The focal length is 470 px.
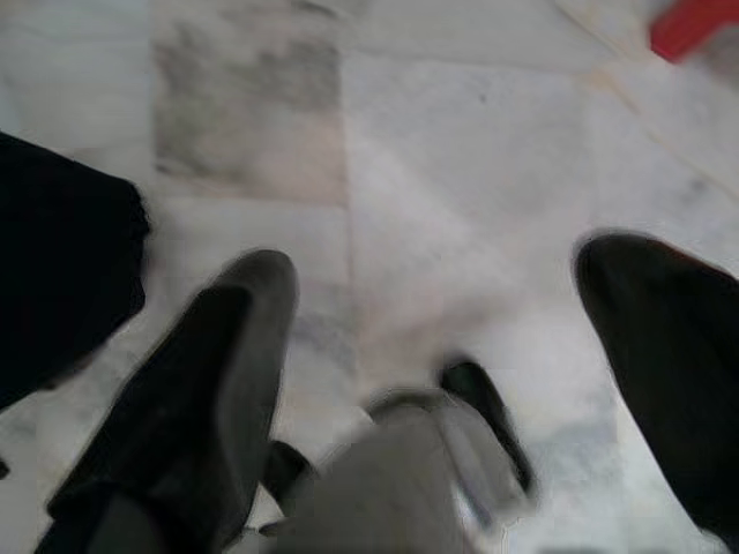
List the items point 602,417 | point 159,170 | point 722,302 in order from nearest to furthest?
1. point 722,302
2. point 602,417
3. point 159,170

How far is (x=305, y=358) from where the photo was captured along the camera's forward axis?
2.053 ft

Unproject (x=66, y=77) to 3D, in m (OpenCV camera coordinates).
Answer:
(-0.533, -0.346, 0.825)

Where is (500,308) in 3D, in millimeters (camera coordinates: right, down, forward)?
(164, 43, 588)

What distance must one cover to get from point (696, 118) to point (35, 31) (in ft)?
3.488

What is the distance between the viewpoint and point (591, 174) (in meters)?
0.578

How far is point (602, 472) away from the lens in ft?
1.874

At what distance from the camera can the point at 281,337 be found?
0.085 m

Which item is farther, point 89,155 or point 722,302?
point 89,155

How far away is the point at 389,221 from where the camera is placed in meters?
0.616

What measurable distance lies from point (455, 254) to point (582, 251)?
0.506m

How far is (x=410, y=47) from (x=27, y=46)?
71.4cm

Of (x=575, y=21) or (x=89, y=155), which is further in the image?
(x=89, y=155)

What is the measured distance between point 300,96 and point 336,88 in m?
0.051

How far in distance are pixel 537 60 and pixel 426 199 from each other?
225 mm

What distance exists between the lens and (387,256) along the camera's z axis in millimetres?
615

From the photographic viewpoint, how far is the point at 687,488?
7.1 cm

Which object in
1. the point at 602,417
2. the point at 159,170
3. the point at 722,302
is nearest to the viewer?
the point at 722,302

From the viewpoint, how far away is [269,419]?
80mm

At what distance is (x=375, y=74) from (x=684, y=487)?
25.00 inches

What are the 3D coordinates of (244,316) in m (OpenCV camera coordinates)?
(-0.018, 0.006, 0.068)

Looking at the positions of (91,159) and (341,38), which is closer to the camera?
(341,38)

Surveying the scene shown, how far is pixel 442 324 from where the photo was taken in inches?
23.61
